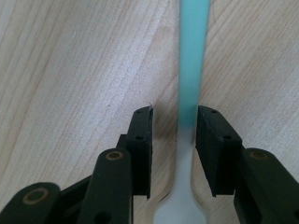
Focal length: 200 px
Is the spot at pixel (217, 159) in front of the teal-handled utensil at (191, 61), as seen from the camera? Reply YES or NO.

YES.

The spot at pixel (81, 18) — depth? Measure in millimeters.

112 mm.

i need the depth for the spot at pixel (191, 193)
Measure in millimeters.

110 mm.

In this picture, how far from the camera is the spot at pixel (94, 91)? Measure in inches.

4.7 in.

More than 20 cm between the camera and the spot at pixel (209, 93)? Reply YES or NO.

NO.

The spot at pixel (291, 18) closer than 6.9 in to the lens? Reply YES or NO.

YES.

